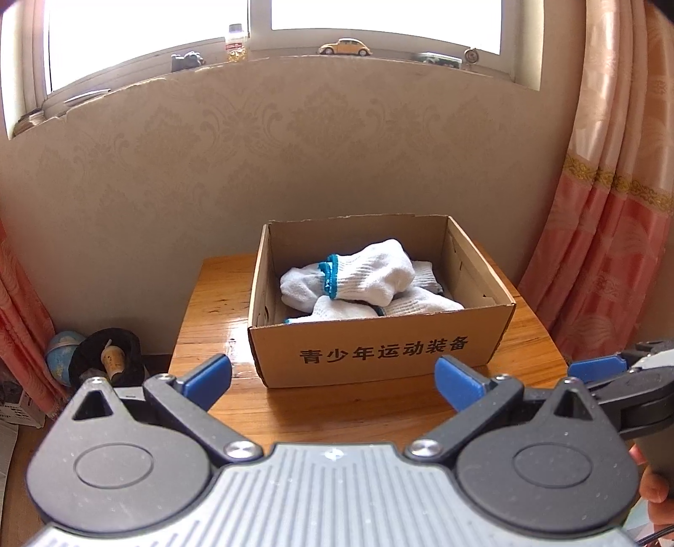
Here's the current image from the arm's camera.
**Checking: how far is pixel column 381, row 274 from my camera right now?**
39 cm

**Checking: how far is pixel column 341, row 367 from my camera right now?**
35 cm

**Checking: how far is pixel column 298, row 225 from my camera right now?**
47 cm

